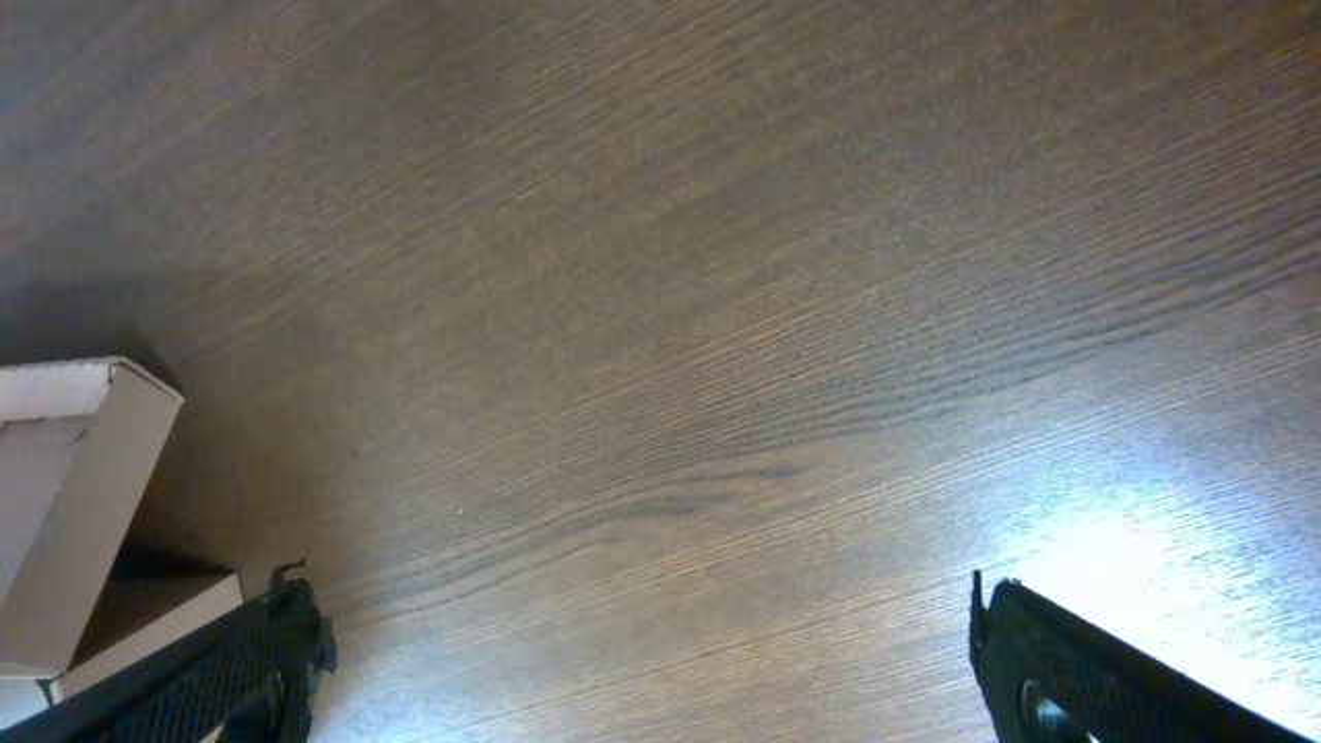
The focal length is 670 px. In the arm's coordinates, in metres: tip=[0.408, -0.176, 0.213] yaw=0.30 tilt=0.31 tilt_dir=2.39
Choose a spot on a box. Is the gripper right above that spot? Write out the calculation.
Box: at (60, 496)
Where the gripper would land: (731, 369)
Error right in the image ≈ -0.299 m
Error up in the image ≈ -0.058 m
Image right, in the arm's axes = (cos(yaw), sin(yaw)) = (cos(0.30), sin(0.30)) = (0.955, 0.296)
Image up, in the arm's axes = (-sin(yaw), cos(yaw)) = (-0.296, 0.955)
Move = error right × image right + error up × image up = -0.299 × (0.955, 0.296) + (-0.058) × (-0.296, 0.955) = (-0.268, -0.144) m
Goal = tip + move = (0.408, -0.176) + (-0.268, -0.144) = (0.140, -0.320) m
Distance to move = √((-0.268)² + (-0.144)²) = 0.304 m
Lined up (within 0.02 m)? 0.304 ≥ 0.02, so no
